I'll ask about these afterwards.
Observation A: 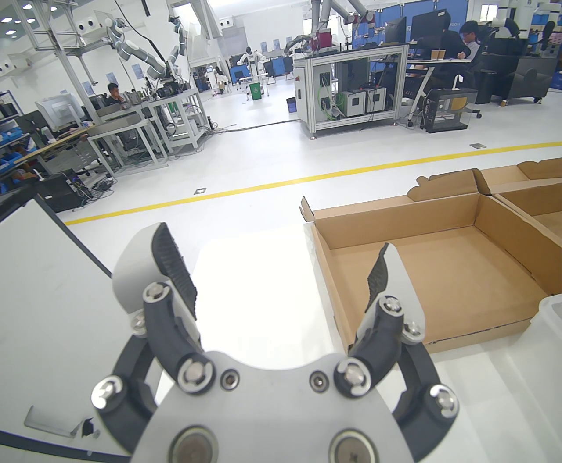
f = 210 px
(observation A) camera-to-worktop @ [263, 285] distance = 0.38 meters
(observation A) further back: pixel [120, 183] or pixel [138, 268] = Pixel [120, 183]
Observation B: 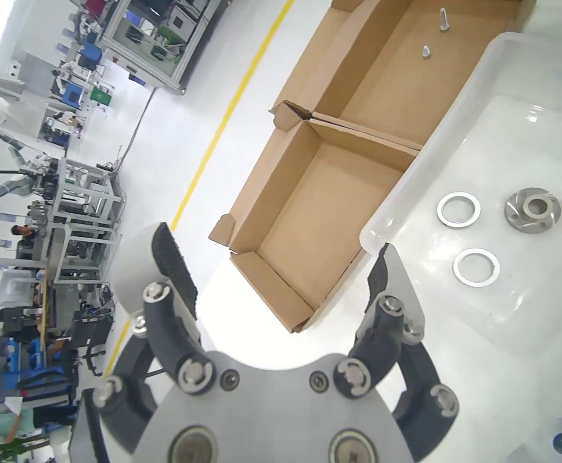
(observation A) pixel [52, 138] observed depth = 2.75 meters
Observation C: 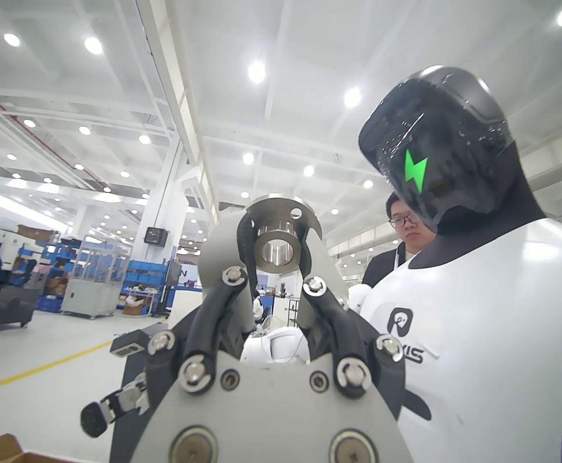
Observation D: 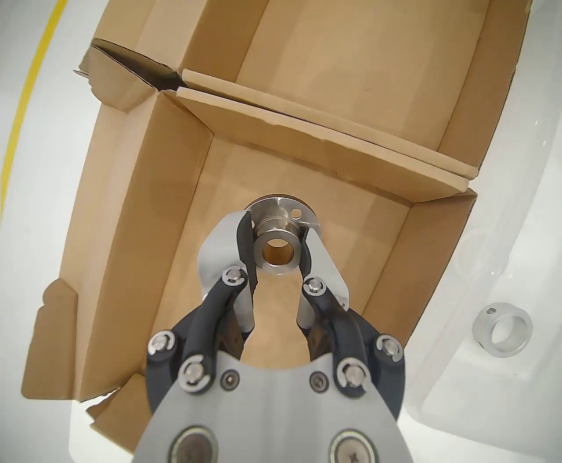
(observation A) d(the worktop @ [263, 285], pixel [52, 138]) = 4.21 meters
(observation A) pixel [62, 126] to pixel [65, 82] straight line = 1.23 meters
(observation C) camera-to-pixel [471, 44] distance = 3.09 meters
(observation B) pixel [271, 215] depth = 0.47 meters
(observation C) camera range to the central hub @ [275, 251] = 0.14 meters
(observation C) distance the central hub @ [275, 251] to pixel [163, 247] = 7.43 meters
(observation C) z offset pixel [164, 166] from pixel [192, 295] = 4.67 meters
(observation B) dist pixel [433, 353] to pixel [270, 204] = 0.37 meters
